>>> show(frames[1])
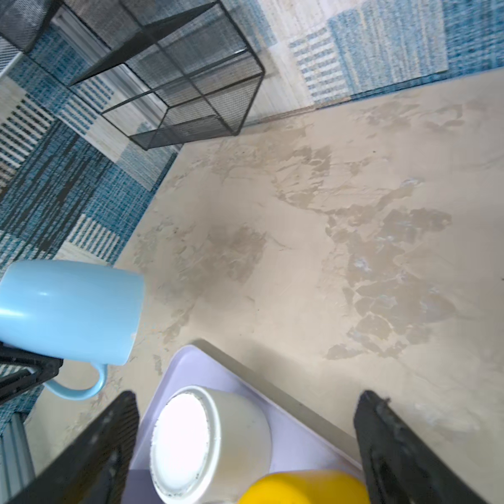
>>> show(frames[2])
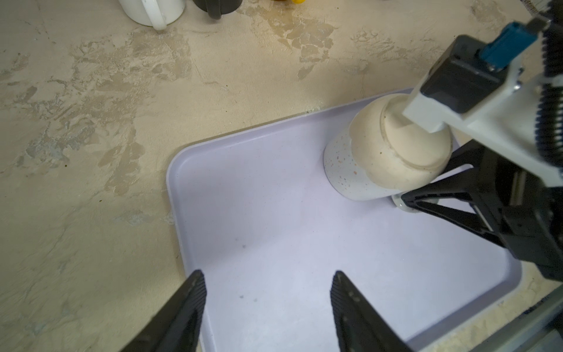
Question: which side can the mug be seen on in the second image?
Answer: left

